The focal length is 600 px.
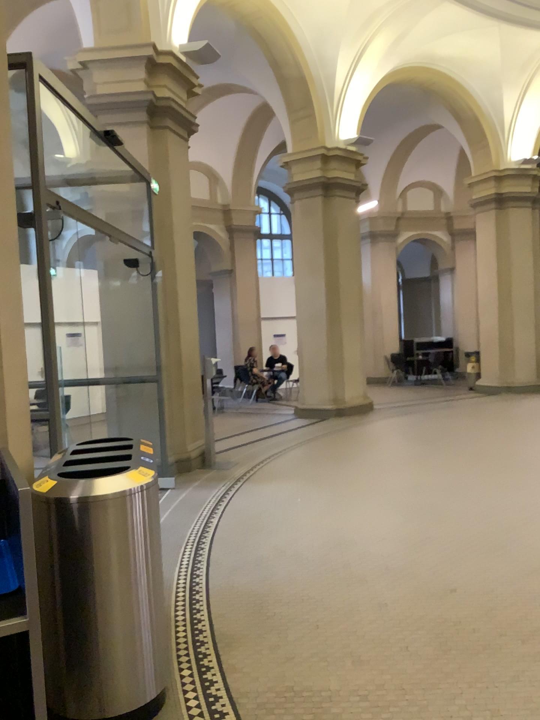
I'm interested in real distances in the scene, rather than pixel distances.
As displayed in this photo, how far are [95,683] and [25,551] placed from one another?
987mm

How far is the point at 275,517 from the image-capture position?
4.95 meters

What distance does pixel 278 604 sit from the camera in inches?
135

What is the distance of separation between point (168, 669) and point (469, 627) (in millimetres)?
1541

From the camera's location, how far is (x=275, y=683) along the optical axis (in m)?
2.67

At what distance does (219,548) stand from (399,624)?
1.60 m

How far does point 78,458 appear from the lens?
2914mm

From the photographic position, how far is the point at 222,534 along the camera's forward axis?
463 cm

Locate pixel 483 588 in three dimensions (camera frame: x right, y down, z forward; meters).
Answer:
(1.24, 1.34, 3.51)

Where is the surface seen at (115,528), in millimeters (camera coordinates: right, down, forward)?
(-611, 670, 2365)

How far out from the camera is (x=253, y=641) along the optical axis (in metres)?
3.03

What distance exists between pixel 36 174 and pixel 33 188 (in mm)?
72

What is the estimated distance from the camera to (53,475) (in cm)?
265

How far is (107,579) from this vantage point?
7.68 feet

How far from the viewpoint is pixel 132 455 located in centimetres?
311

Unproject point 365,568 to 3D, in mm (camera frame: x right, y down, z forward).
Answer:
(607, 1351, 3875)
